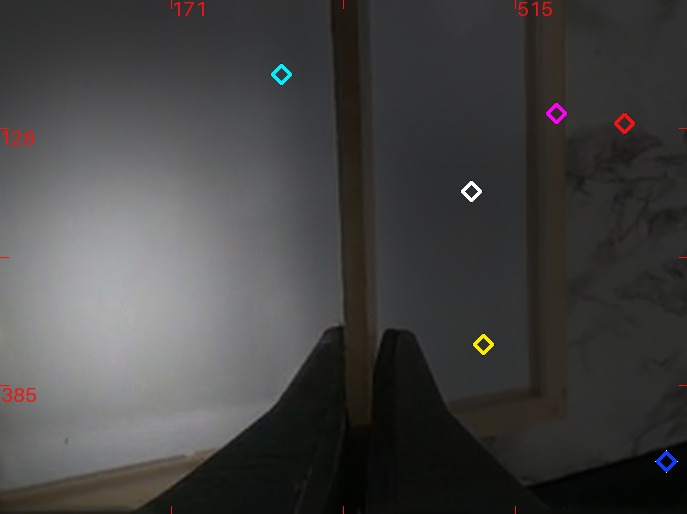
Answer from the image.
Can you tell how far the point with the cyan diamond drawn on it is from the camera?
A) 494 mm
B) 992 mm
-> A
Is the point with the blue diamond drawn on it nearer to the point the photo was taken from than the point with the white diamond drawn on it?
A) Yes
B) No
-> B
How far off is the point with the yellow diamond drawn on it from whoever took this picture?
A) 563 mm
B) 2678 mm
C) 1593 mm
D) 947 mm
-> A
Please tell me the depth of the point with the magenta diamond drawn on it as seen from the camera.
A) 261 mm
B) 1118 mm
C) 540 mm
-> C
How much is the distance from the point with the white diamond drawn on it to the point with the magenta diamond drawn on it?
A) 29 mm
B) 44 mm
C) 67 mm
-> C
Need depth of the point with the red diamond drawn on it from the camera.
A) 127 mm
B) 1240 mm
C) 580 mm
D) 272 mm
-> C
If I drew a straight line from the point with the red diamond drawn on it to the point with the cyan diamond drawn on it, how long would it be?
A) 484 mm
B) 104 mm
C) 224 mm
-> C
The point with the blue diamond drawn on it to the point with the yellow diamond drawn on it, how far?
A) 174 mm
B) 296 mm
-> A
